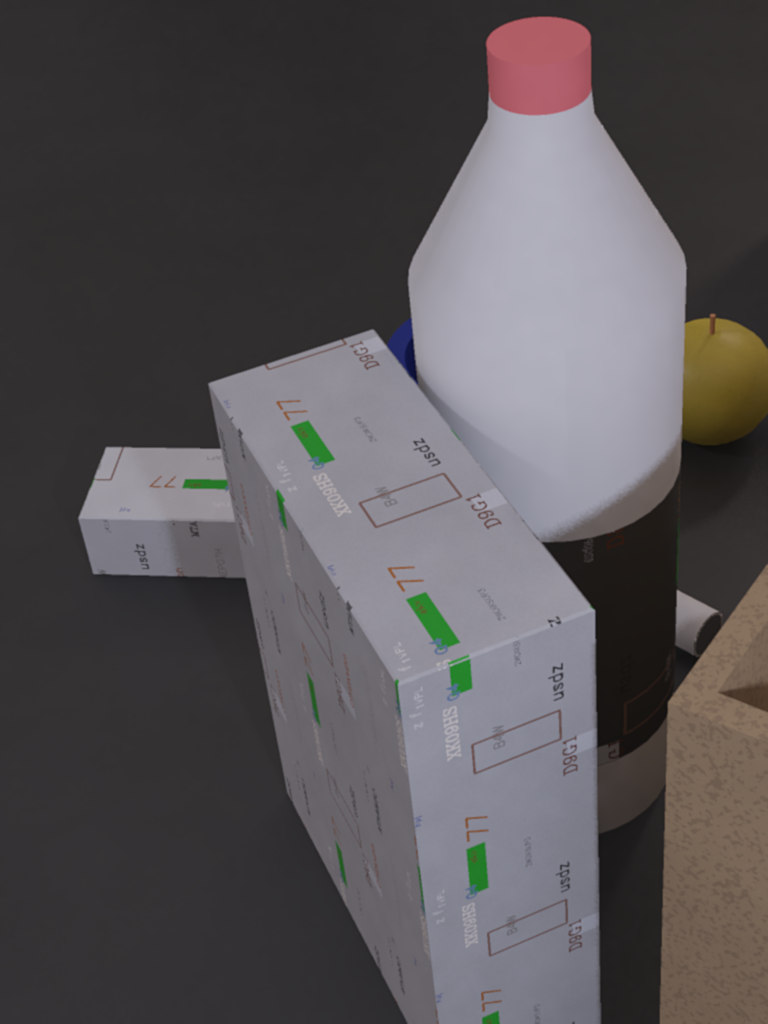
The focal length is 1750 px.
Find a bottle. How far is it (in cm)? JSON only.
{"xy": [569, 371], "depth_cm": 53.0}
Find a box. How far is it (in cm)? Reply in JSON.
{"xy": [421, 687], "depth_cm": 46.6}
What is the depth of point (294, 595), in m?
0.554
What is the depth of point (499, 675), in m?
0.477
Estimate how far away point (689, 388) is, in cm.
81.2
